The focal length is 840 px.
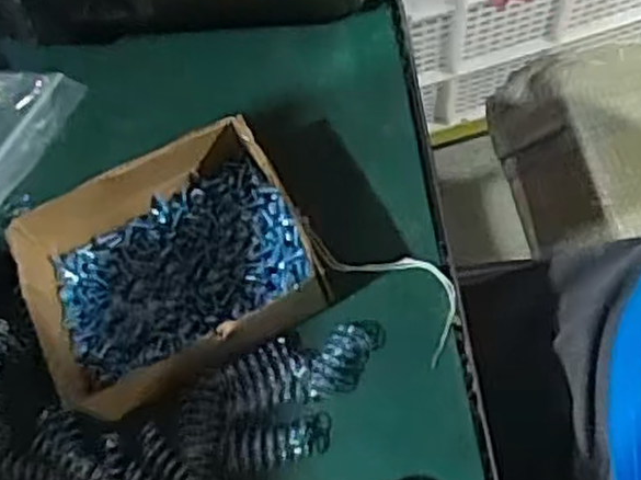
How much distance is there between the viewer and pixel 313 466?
15.40 inches

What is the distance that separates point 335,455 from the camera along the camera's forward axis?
0.394m

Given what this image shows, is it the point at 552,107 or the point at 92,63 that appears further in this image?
the point at 552,107

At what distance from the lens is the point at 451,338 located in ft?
1.359

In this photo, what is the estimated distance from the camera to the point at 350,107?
1.512ft

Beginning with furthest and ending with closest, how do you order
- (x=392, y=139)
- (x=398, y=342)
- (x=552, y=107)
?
(x=552, y=107)
(x=392, y=139)
(x=398, y=342)

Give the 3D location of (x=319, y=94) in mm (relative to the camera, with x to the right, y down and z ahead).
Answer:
(-1, -80, 461)

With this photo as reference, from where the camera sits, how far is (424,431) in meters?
0.398

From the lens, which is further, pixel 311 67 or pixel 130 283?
pixel 311 67

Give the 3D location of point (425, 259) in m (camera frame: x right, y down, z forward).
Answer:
(0.054, 0.010, 0.427)

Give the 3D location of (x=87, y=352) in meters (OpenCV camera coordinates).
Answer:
(-0.111, 0.053, 0.405)

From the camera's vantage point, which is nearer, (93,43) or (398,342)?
(398,342)

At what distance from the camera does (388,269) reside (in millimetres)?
426

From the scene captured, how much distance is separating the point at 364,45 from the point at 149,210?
15.6cm

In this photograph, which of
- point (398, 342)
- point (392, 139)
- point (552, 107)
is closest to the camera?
point (398, 342)

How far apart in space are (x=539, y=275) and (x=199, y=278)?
0.204 metres

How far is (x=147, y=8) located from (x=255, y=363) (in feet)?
0.637

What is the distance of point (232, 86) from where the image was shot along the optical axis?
0.456 m

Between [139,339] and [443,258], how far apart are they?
15.5 cm

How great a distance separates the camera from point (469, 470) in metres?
0.388

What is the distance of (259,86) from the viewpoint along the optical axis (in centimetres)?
45.7

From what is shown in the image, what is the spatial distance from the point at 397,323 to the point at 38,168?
208 mm

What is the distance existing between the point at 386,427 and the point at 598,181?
0.295 m
